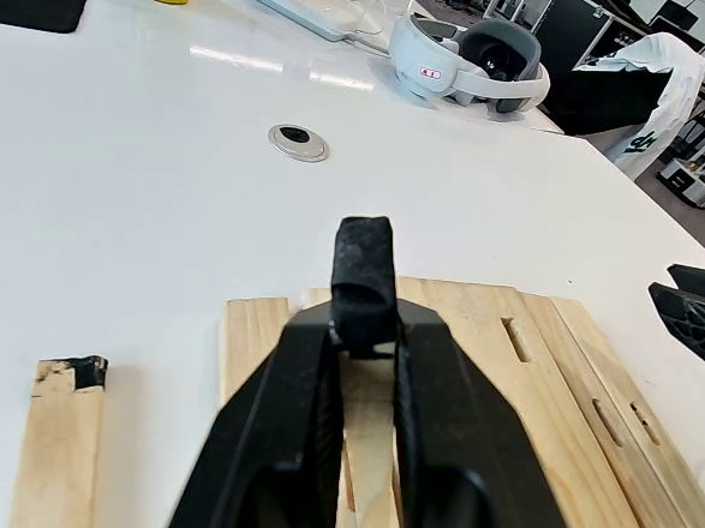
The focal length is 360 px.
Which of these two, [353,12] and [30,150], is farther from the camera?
[353,12]

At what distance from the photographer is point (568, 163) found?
601 millimetres

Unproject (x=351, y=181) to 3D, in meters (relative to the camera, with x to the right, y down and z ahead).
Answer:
(-0.001, -0.079, 0.354)

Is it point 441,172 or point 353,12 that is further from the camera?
point 353,12

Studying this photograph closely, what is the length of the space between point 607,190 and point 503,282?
391mm

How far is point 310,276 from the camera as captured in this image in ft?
0.84

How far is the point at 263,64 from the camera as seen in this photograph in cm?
46.7

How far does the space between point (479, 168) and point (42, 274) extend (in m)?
0.45

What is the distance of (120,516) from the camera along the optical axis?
5.44 inches

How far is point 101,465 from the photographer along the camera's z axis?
0.15 meters

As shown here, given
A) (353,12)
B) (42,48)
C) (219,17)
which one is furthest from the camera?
(353,12)

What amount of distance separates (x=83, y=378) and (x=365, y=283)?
0.15 m

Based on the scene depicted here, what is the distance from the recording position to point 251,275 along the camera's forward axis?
0.24 meters

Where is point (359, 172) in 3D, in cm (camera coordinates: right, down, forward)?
(0.8, -9.2, 37.1)

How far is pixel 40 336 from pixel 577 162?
716 mm

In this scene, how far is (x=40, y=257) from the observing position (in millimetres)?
202

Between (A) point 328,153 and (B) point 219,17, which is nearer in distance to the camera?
(A) point 328,153

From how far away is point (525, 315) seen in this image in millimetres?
270

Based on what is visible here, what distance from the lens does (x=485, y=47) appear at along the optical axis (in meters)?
0.69

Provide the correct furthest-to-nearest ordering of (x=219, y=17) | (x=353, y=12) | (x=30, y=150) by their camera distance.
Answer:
(x=353, y=12) > (x=219, y=17) > (x=30, y=150)

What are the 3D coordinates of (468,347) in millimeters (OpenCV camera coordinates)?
(75, 54, 229)

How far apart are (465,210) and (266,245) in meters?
0.23

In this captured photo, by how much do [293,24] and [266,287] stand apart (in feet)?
1.77
